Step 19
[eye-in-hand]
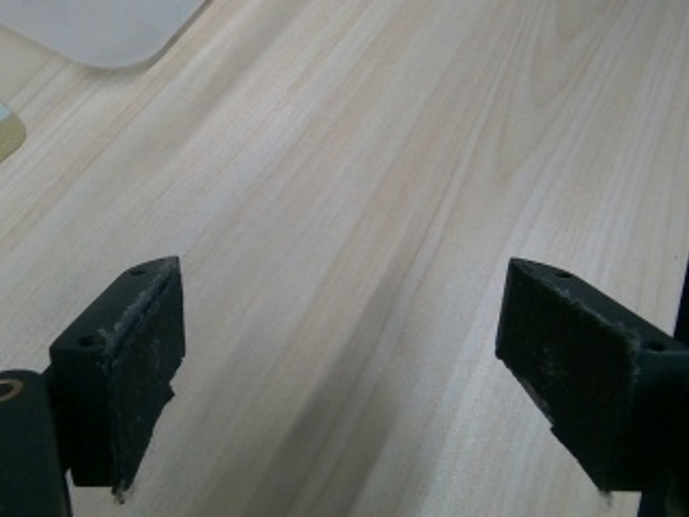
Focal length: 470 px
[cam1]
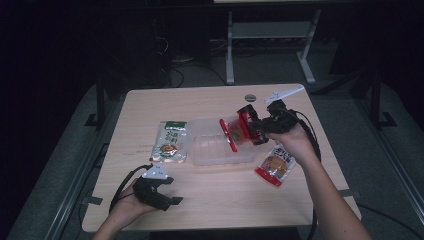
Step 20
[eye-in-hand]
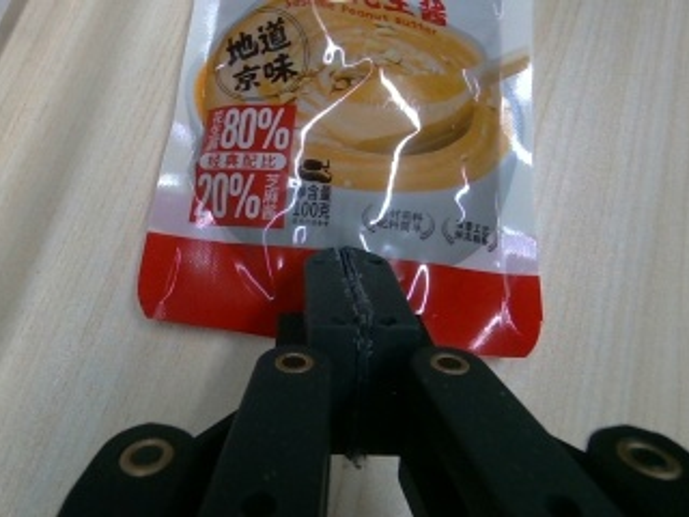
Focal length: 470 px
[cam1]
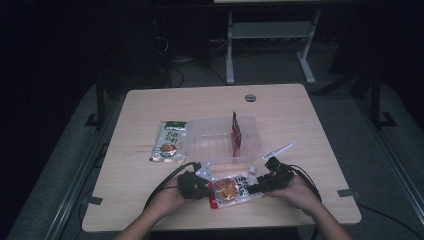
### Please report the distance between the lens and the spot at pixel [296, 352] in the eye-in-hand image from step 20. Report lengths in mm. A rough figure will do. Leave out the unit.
72

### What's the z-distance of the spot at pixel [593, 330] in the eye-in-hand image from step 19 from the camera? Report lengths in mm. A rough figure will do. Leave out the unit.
77

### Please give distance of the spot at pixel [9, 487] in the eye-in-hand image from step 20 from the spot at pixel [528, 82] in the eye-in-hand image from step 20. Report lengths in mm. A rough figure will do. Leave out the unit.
164

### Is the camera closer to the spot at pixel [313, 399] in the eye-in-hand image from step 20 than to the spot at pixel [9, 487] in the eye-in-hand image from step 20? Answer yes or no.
yes

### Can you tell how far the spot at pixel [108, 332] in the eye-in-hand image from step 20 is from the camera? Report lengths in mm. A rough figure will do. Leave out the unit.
104

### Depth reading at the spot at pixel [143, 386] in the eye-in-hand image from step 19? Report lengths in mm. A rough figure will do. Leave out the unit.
71

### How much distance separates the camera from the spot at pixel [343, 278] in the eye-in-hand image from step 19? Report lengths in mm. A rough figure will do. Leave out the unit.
145

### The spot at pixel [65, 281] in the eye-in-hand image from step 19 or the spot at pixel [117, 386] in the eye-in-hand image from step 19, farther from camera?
spot at pixel [65, 281] in the eye-in-hand image from step 19

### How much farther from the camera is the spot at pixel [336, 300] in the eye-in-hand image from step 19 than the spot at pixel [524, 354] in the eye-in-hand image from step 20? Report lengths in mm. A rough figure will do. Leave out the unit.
28

